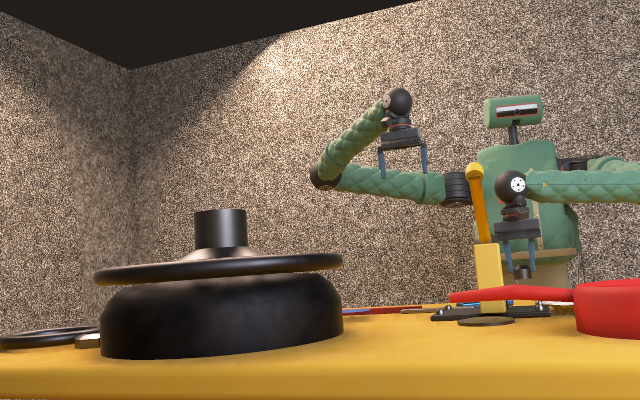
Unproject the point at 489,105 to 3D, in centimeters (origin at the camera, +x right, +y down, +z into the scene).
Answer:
(64.0, -35.7, 211.5)

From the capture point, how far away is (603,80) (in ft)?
8.920

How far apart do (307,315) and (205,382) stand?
0.702ft

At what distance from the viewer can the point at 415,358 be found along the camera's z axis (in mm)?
681

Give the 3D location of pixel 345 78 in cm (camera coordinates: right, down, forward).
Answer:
(14.6, -69.5, 320.4)

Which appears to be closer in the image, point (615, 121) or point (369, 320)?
point (369, 320)

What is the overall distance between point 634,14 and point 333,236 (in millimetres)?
1864

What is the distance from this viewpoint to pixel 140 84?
3727mm

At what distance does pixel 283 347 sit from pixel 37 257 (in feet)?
8.134

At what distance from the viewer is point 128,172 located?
3.646 m

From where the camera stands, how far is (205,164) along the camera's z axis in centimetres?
348.7

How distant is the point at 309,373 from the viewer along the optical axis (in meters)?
0.695

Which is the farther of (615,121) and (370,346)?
(615,121)

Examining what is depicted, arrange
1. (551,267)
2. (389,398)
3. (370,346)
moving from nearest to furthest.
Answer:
(389,398) → (370,346) → (551,267)

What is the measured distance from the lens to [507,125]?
2.136 m

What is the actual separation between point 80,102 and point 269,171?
119.1cm

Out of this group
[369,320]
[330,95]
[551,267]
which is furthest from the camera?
[330,95]

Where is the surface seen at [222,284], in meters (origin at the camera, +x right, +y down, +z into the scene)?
(-0.153, 0.132, 0.878)

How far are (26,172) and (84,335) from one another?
2149 mm

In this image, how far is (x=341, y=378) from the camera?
26.73 inches

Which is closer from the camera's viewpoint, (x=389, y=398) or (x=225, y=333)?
(x=389, y=398)

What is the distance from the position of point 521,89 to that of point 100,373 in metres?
2.577

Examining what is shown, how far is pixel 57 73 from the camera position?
317.4cm
